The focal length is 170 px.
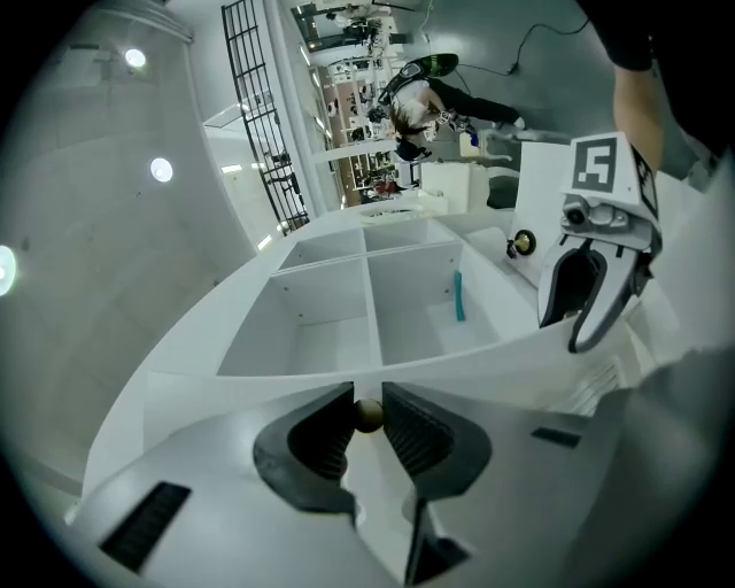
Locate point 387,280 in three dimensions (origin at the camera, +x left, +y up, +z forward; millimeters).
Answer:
(-67, 49, 566)

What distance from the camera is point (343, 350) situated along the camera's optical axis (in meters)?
0.556

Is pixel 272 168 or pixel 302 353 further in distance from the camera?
pixel 272 168

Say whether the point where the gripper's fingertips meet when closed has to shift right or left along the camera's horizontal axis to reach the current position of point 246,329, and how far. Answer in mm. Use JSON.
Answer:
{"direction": "left", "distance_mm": 307}

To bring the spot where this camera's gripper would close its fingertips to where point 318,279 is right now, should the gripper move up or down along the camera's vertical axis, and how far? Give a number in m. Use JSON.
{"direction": "up", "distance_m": 0.105}

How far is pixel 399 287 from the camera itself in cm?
58.9

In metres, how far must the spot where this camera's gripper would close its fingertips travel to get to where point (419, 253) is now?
0.467

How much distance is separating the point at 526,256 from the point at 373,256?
79.7 cm

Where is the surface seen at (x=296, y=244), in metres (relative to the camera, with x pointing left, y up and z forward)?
(0.321, 0.235, 0.739)

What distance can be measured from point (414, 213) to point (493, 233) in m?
1.073

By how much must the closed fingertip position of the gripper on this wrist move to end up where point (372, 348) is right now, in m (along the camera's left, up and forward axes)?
(0.000, -0.031, 0.157)

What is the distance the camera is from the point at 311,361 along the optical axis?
542 mm

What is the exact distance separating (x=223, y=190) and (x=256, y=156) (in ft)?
4.984

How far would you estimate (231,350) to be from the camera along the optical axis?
0.312 metres

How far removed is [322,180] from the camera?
4.409 m

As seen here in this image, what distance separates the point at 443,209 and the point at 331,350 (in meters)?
1.474

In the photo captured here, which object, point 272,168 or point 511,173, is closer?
point 511,173

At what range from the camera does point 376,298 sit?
609 mm

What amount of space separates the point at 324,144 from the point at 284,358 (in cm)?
603.9

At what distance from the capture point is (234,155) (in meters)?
3.473

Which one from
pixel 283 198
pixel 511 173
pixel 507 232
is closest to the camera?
pixel 507 232

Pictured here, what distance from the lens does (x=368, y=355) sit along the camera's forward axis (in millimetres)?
527

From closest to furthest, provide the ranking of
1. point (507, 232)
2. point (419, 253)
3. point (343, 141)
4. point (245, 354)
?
point (245, 354) → point (419, 253) → point (507, 232) → point (343, 141)

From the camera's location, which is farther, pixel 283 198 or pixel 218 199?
pixel 283 198

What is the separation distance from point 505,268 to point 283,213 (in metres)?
6.332

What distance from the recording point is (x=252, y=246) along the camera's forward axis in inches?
189.62

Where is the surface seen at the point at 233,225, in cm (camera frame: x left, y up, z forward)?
(394.1, 206.6, 416.0)
